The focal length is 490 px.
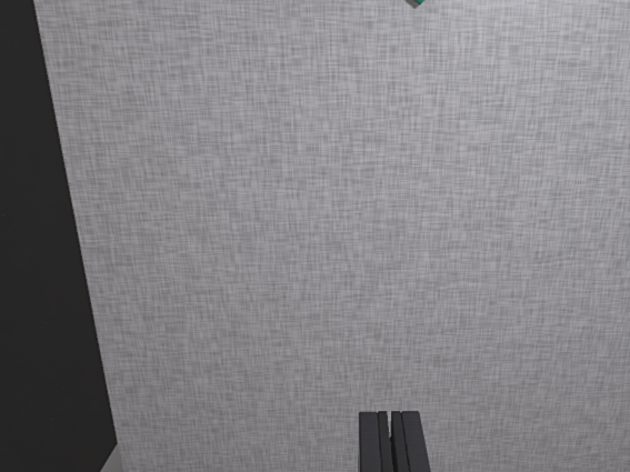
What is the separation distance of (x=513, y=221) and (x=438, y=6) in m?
0.18

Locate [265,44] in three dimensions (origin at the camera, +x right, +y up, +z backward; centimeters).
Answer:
(-3.7, 14.4, -37.0)

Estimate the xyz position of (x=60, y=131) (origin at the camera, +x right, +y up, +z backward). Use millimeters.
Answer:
(-197, 82, -402)

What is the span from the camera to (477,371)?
1.482 feet

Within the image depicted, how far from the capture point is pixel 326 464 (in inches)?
19.51

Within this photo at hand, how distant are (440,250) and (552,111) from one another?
144mm

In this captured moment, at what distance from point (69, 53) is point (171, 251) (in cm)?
16.8

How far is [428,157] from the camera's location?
38.9cm

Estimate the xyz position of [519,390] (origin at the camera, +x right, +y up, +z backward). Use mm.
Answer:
(197, -149, -456)

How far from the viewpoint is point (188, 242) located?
0.43 m

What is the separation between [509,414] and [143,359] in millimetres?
351

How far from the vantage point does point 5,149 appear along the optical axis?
1.32 m

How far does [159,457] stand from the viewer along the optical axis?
50.1cm

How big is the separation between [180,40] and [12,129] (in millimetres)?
1136

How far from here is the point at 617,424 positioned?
0.46m

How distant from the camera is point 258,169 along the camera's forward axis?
402 mm

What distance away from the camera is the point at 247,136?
1.291ft
